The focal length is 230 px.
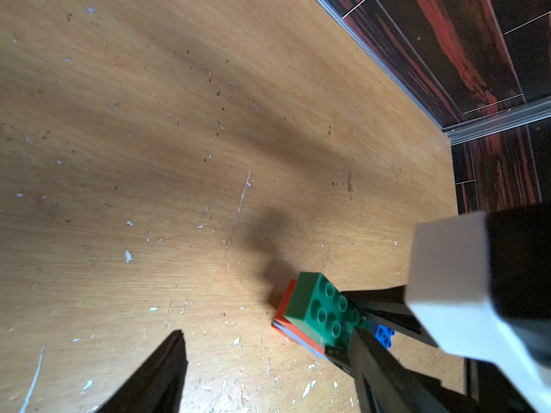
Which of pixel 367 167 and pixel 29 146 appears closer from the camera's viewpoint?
pixel 29 146

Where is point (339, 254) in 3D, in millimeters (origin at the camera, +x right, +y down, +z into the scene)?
(81, 58, 300)

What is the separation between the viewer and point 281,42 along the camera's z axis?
0.285 m

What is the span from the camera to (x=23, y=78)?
0.426 ft

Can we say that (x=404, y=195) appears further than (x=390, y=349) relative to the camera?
Yes

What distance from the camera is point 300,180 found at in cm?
27.1

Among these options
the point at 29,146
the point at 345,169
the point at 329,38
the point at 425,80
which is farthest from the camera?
the point at 425,80

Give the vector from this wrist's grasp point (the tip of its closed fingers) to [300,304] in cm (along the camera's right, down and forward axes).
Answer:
(2.1, 1.0, 6.1)

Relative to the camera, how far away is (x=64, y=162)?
13.6 centimetres

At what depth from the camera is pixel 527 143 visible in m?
0.607

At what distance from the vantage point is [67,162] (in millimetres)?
138

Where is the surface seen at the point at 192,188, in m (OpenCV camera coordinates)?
(-0.068, -0.014, 0.187)

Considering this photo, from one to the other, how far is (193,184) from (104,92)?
0.083 meters

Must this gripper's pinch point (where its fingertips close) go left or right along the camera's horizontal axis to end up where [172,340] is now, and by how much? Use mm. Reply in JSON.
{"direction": "left", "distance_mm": 34}

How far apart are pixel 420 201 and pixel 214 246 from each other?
47.6cm

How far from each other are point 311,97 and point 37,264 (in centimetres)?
30.6

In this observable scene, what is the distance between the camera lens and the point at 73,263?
13.3 cm

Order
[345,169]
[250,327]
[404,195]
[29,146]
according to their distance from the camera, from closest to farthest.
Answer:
[29,146]
[250,327]
[345,169]
[404,195]

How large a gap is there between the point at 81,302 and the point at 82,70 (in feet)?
0.461

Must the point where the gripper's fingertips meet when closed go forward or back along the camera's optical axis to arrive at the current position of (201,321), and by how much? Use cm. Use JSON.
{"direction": "forward", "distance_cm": 8.3}

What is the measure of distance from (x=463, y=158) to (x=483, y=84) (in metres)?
0.205

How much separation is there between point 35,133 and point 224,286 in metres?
0.157

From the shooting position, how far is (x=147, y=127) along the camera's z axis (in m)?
0.171

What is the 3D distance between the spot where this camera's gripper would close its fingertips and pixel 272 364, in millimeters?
148

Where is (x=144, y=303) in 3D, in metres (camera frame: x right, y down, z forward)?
(-0.091, 0.063, 0.154)

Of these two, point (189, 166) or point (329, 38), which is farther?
point (329, 38)

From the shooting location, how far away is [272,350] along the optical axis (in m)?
0.217
